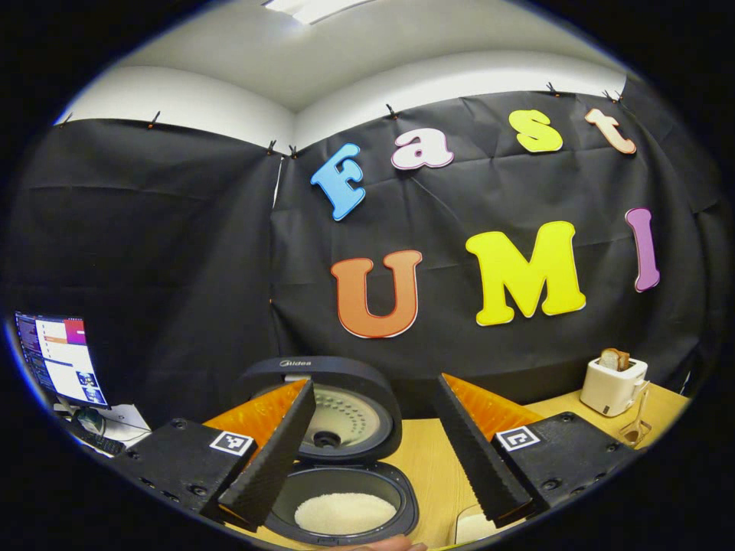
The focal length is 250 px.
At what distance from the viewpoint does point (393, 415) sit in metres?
0.241

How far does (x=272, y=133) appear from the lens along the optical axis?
1093 mm

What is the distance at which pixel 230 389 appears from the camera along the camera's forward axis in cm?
65.9

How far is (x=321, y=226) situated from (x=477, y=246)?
544 millimetres

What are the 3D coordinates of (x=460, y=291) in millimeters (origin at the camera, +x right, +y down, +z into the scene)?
(252, 48, 623)

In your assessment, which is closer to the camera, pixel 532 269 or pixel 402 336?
pixel 532 269

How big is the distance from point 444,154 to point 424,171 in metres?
0.094

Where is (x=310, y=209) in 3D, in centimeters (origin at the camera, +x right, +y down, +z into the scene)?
(-22.2, -29.0, 89.1)

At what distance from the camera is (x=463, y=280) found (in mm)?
621

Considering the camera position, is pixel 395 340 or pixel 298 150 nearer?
pixel 395 340

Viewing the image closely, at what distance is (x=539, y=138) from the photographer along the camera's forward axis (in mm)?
502

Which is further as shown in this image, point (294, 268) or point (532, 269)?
point (294, 268)

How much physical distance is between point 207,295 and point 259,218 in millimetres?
403

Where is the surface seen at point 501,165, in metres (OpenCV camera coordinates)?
(0.396, -0.377, 0.579)

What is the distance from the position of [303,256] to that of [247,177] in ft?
1.591

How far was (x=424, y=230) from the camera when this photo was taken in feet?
2.267

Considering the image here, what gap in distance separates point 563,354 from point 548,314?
146 mm

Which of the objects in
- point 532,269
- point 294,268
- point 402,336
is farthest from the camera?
point 294,268

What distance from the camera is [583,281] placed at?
1.487ft

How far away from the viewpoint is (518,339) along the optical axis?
0.539 meters

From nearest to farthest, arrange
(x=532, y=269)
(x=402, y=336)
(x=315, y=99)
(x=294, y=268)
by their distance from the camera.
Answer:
(x=532, y=269)
(x=402, y=336)
(x=294, y=268)
(x=315, y=99)

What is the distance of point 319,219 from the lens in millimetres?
871

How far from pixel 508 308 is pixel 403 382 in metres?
0.385
